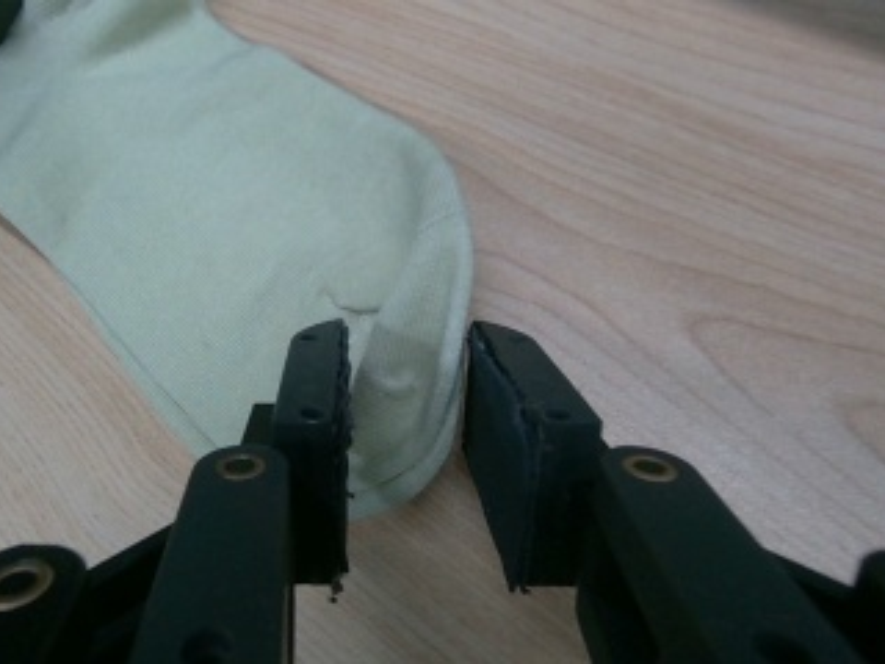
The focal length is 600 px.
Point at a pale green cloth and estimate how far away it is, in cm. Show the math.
Pixel: (236, 206)
Endpoints: (113, 344), (353, 99)
Apparent size = √((353 − 113)² + (344 − 99)²) = 343 px
Actual size ≈ 8.0 cm
Distance = focal length × actual size / apparent size = 600 × 8.0 / 343 = 14.0 cm
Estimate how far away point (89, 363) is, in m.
0.143
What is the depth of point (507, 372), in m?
0.081
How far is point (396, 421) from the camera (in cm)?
9.9
